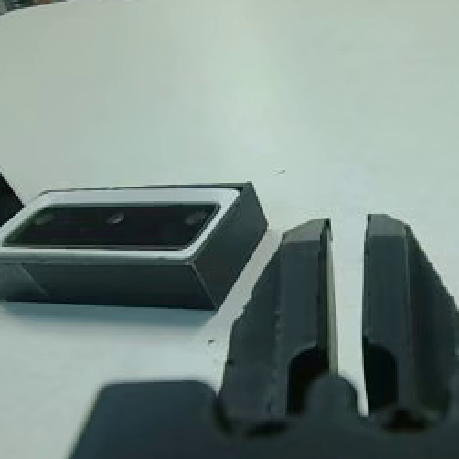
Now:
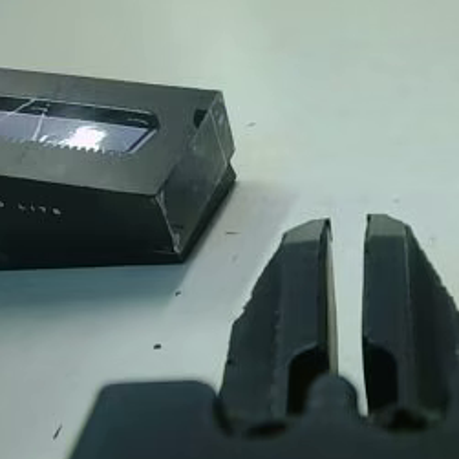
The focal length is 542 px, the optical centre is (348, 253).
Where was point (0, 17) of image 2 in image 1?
[28, 37]
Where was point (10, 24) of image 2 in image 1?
[42, 41]
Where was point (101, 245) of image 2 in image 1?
[134, 284]
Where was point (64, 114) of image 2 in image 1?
moved
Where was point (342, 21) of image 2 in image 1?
[367, 69]
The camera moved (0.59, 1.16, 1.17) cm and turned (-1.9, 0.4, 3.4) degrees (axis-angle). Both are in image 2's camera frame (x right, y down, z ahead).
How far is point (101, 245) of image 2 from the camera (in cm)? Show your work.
Match in image 1: (134, 284)
Lens distortion: small
With the camera's turn undone = (134, 284) rotated by (1.9, -0.4, -3.4) degrees = (132, 279)
Disparity in y = 279 - 245 = 34 px
Pixels from centre = 279 - 253 = 26 px
Depth = (focal length · move down - pixels from centre · move ahead) / disparity = (542 · 1.16 - 26 · 1.17) / 34 = (628.72 - 30.42) / 34 = 598.3 / 34 = 17.6 cm
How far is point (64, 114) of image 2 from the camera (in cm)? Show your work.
Match in image 1: it moved, so can't triangulate
Depth ≈ 18.2 cm
